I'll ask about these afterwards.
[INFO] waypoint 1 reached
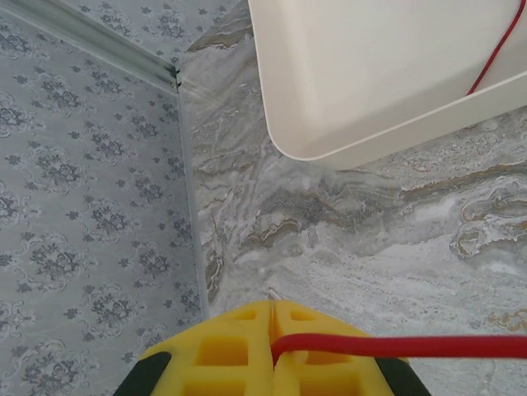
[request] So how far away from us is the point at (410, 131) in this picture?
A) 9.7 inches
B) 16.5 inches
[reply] A)
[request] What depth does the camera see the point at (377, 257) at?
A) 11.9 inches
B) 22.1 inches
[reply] A)
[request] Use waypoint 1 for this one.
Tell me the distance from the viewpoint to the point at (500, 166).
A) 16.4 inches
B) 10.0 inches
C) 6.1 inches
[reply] B)
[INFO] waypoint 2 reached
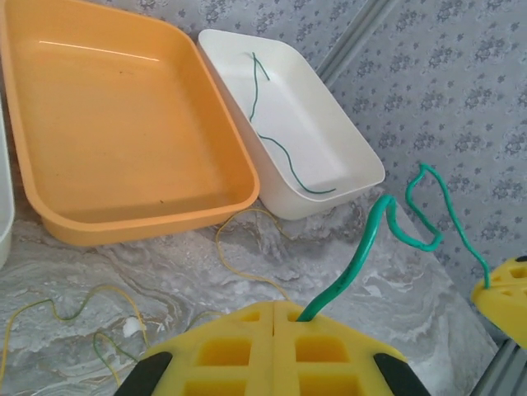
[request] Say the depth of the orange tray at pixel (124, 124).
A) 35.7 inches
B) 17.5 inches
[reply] B)
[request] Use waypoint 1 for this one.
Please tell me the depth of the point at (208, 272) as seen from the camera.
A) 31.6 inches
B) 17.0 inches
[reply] B)
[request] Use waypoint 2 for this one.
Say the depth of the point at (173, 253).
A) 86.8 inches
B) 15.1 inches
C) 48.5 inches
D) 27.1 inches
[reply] B)
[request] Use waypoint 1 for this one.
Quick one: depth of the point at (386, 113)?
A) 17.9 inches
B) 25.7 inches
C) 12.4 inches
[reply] C)
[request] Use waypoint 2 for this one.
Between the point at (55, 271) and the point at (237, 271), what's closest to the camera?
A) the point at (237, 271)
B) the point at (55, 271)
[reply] B)
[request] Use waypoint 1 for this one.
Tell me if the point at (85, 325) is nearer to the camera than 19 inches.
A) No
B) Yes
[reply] B)
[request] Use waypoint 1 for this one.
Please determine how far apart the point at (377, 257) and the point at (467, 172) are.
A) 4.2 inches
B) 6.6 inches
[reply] A)
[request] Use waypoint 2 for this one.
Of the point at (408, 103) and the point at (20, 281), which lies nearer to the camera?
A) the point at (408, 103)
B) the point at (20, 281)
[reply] B)
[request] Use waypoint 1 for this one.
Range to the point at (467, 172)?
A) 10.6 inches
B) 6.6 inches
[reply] A)
